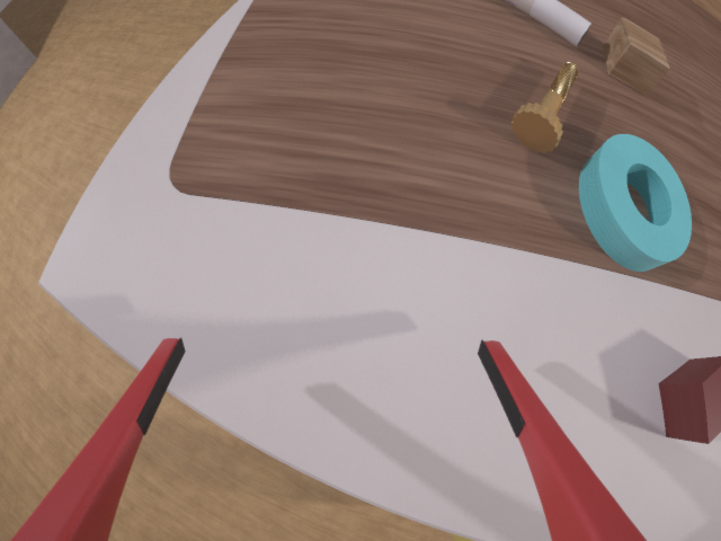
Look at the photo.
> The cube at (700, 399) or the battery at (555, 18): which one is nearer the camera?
cube
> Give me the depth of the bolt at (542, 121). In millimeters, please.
134
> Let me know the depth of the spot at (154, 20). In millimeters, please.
1194
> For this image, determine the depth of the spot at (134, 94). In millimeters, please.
1073
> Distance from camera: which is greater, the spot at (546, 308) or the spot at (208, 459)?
spot at (208, 459)
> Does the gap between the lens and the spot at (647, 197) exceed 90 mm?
yes
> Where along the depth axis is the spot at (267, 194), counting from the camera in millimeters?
147
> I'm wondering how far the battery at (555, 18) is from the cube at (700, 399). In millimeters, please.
223
